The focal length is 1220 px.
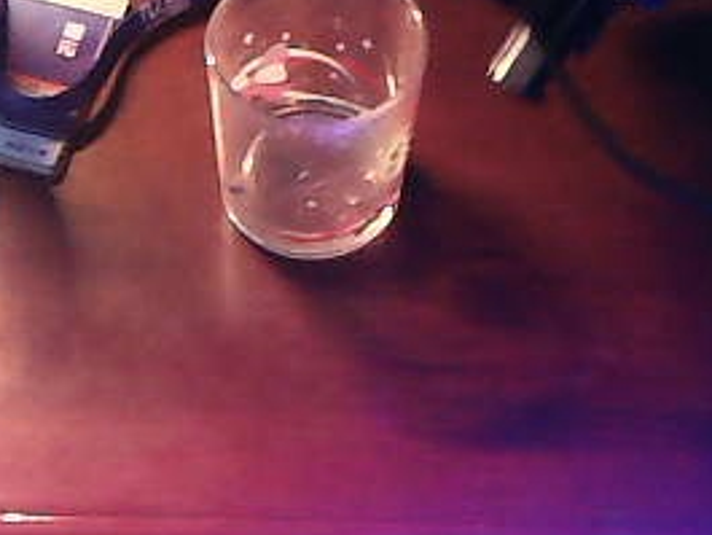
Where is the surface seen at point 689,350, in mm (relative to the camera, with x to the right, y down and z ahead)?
(124, 32, 485)

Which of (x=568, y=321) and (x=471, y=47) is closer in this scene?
(x=568, y=321)

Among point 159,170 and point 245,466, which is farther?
point 159,170

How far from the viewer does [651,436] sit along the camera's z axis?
0.47 meters

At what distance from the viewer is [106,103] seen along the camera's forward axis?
1.747 feet

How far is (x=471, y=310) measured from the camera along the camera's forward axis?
48.9cm

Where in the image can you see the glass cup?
[315,108]

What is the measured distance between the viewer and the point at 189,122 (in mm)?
530

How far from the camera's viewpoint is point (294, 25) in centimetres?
46.8

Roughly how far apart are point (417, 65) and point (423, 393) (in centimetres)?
12.3

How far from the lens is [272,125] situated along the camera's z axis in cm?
42.7

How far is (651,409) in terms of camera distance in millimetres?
471

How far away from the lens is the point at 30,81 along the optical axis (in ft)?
1.73

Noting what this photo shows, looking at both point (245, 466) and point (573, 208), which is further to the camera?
point (573, 208)

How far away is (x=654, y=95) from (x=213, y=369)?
22.8cm

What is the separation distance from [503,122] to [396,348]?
0.12 metres

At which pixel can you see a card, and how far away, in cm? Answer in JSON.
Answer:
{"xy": [55, 22], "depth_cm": 54.6}

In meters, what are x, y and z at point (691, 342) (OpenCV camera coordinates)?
(0.126, 0.029, 0.487)

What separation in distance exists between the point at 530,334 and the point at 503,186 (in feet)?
0.23
